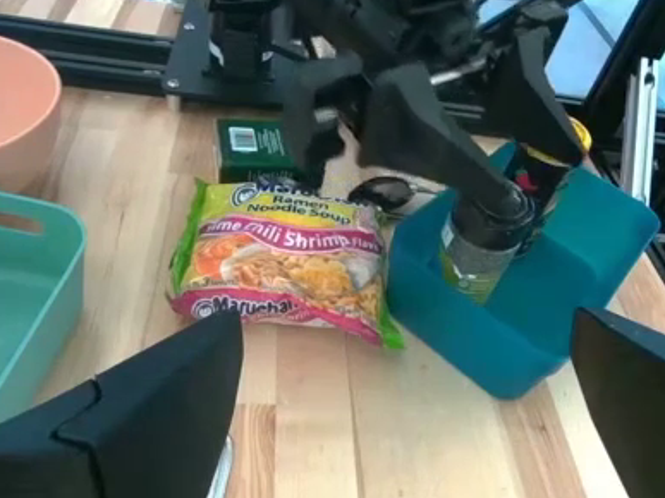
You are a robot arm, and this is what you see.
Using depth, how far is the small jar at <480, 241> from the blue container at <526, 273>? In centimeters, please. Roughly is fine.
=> 14 centimeters
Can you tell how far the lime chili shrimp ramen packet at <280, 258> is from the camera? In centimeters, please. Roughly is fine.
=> 35 centimeters
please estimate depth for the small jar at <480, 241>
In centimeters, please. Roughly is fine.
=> 31 centimeters
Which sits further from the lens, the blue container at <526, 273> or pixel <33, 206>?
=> the blue container at <526, 273>
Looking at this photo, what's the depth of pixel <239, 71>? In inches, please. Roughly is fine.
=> 19 inches
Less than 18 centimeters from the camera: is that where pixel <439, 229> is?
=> no
